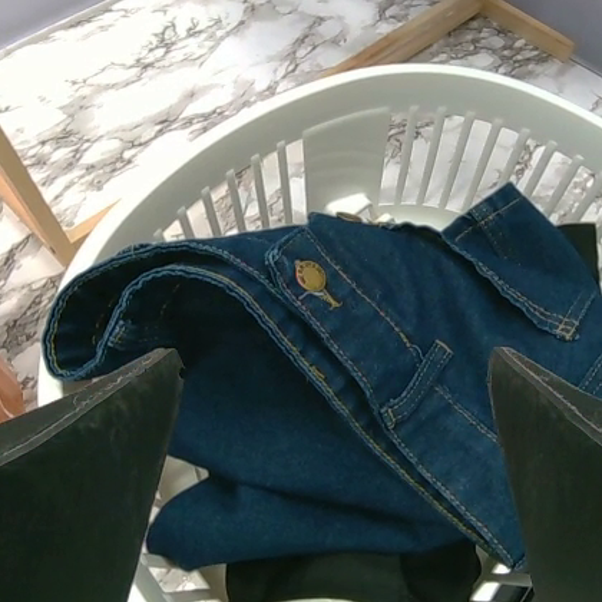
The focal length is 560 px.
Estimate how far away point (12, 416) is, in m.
0.353
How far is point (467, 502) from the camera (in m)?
0.272
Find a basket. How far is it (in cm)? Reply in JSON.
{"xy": [404, 141], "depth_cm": 45.0}
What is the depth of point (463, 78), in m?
0.406
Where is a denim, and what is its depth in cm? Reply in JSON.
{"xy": [336, 419], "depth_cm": 29.2}
